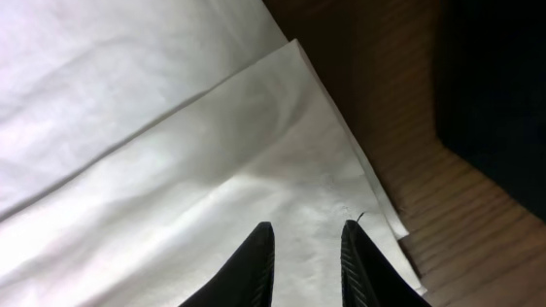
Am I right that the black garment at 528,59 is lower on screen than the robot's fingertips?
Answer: no
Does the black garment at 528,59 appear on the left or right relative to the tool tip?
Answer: right
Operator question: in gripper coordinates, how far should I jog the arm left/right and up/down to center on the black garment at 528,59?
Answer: 0.074 m to the right; 0.049 m up
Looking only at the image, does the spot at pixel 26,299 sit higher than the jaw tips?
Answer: no
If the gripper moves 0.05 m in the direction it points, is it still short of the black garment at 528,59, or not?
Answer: no
